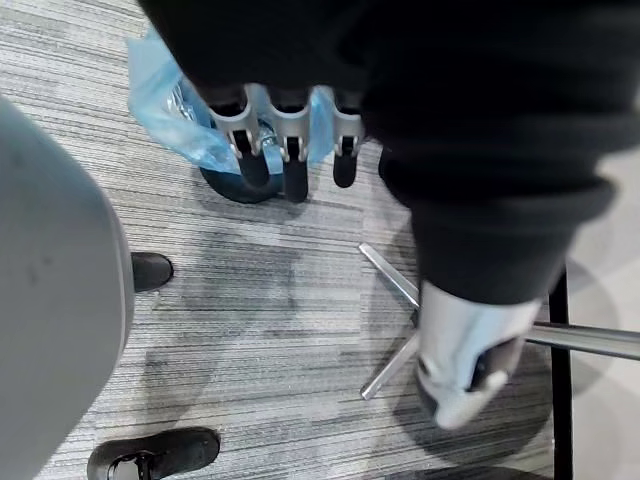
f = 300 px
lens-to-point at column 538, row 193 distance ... 4.7 centimeters
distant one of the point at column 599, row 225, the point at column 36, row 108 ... the point at column 599, row 225
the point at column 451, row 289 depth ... 6.4 centimeters
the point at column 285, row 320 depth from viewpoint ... 57.6 centimeters
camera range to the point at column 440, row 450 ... 66.7 centimeters
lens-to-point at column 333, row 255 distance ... 62.8 centimeters
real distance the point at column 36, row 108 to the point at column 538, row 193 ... 67.2 centimeters
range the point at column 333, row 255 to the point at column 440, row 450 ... 49.3 centimeters
